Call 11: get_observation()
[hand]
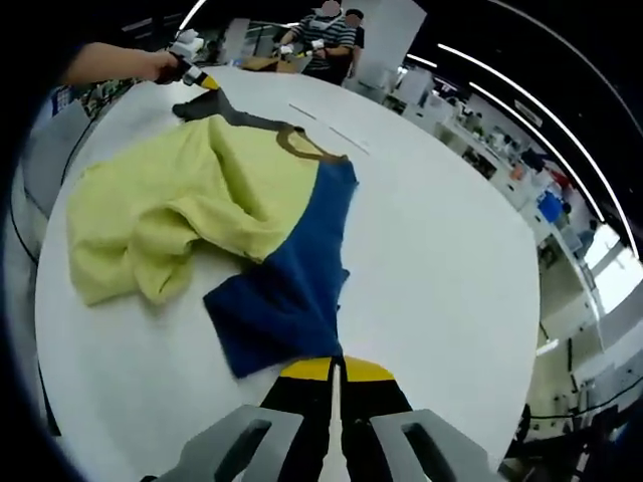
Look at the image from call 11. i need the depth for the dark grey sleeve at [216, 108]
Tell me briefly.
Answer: Somewhere near 0.294 meters.
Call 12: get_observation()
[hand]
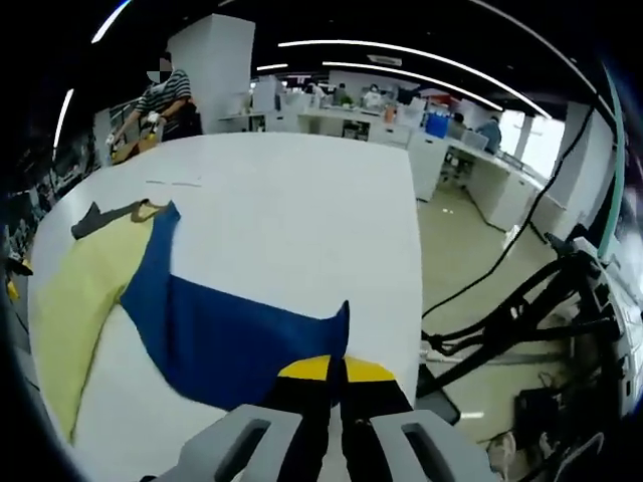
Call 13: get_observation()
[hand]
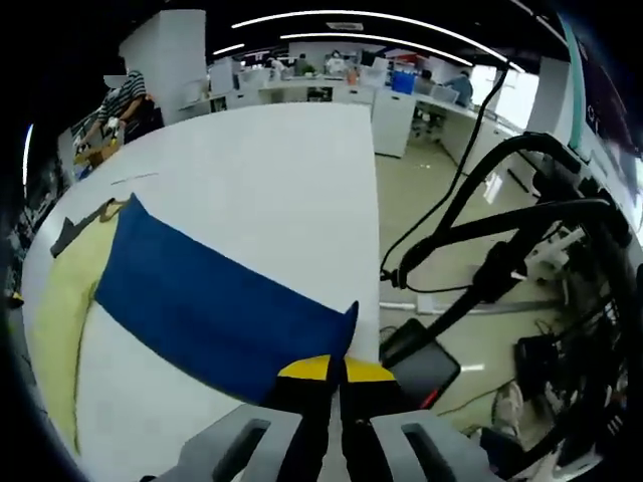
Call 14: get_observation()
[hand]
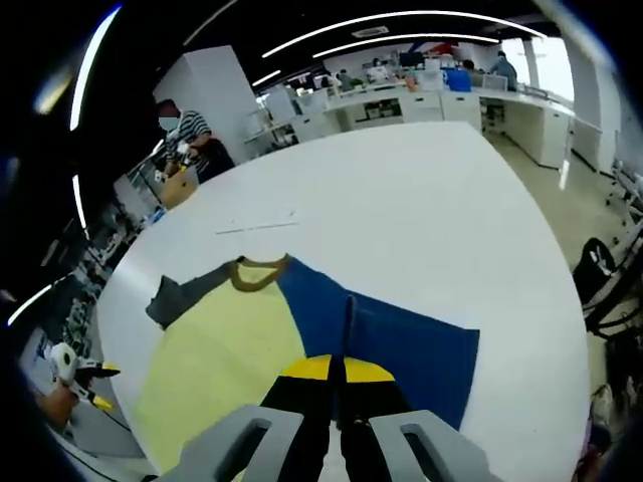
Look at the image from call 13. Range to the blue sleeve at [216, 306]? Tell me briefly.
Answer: Around 0.132 meters.
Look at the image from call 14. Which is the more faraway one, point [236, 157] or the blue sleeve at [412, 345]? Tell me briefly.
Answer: I'd go with point [236, 157].
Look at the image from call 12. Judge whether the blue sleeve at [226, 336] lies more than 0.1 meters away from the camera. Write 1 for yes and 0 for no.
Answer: 1
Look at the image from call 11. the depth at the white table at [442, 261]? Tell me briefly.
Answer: Depth: 0.230 meters.
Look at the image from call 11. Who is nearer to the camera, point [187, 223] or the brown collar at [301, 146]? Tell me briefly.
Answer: It's point [187, 223].
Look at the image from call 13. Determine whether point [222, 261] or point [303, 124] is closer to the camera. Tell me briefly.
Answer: Point [222, 261].
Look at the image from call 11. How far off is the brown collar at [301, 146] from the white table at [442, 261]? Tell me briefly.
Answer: Close to 0.251 meters.
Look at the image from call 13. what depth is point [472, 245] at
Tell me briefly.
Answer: About 1.277 meters from the camera.
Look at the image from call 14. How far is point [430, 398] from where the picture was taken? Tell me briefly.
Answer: Approximately 0.127 meters.
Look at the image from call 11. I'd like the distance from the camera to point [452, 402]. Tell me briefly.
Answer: That's 0.130 meters.
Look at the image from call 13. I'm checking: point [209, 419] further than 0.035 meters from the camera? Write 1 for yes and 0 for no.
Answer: 1
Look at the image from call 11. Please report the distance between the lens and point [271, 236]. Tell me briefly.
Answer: It's about 0.145 meters away.
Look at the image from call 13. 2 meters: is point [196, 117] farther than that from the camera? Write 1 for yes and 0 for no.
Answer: 0
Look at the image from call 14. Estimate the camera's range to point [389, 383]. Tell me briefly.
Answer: It's roughly 0.076 meters from the lens.
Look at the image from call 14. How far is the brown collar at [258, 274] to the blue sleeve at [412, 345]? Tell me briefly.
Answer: Roughly 0.258 meters in a straight line.
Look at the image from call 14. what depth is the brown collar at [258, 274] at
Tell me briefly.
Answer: Somewhere near 0.333 meters.
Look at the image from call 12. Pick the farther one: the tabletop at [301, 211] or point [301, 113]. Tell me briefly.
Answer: It's point [301, 113].
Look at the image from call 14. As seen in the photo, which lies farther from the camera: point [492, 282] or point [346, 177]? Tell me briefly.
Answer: Point [346, 177] lies farther out.
